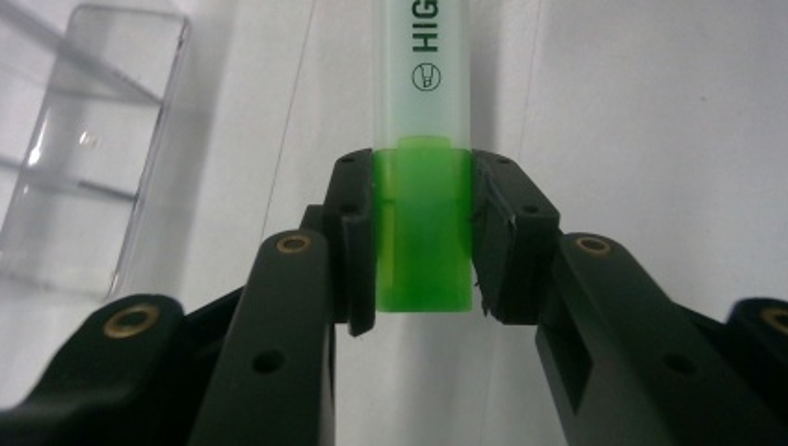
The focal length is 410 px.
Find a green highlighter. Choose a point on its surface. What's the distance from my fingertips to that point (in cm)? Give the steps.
Where the fingertips would meet: pixel (411, 205), depth ~ 10.8 cm
Green highlighter: pixel (422, 140), depth ~ 8.9 cm
Forward = object depth - fingertip depth = 8.9 - 10.8 = -1.9 cm
Right of the fingertips ~ 0.2 cm
Down from the fingertips ~ -1.4 cm
Straight-line distance = sqrt(forward**2 + right**2 + down**2) = sqrt((-1.9)**2 + 0.2**2 + (-1.4)**2) = 2.4 cm
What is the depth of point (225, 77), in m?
0.169
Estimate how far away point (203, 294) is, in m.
0.155
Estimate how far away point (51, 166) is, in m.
0.169
